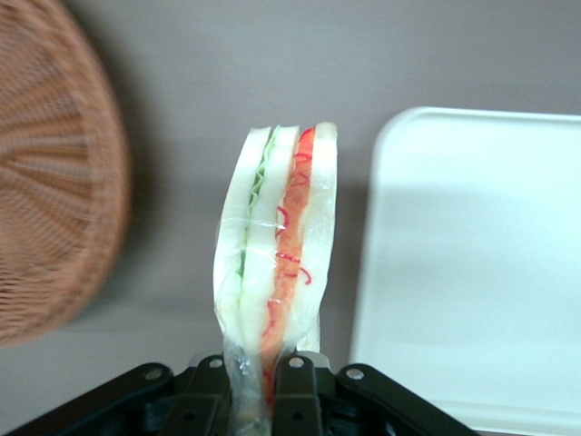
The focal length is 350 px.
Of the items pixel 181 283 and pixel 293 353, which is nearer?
pixel 293 353

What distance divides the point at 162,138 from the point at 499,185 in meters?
0.256

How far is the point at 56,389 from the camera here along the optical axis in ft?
1.111

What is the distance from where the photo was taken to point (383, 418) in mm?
94

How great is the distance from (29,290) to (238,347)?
0.823 feet

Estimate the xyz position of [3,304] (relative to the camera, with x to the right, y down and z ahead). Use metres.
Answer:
(-0.233, 0.066, 0.282)

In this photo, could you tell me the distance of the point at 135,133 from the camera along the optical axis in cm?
26.8

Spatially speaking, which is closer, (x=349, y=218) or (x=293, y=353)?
(x=293, y=353)

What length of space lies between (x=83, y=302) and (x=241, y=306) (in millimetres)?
181

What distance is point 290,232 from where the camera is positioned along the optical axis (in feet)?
0.457

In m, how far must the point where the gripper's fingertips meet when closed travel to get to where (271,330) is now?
0.041

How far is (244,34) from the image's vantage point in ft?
0.808

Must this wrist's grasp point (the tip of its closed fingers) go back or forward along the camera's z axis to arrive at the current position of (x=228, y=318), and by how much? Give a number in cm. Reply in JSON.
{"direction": "back", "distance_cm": 3.6}

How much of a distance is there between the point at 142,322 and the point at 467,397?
29.7cm

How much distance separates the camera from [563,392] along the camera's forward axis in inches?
11.87

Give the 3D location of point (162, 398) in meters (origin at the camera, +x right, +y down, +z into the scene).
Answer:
(-0.040, 0.053, 0.107)

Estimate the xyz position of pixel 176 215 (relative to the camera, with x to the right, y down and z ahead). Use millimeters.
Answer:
(-94, -6, 283)

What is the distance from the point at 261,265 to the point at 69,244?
222 mm

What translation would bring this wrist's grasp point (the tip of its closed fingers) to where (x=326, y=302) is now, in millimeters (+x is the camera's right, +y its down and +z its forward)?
(40, 15, 133)

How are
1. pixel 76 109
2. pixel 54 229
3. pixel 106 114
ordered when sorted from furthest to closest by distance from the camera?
pixel 54 229
pixel 76 109
pixel 106 114

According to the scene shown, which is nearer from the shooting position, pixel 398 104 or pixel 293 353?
pixel 293 353

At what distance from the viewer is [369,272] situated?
286 mm

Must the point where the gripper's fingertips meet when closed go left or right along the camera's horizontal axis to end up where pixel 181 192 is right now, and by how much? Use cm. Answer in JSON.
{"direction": "left", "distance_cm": 7.6}

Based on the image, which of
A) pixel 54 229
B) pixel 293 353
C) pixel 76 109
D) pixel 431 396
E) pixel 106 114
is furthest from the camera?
pixel 431 396

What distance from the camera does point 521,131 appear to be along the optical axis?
0.249 metres

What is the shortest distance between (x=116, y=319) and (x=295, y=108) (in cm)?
23.9

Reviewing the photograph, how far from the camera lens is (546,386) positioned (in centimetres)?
30.1
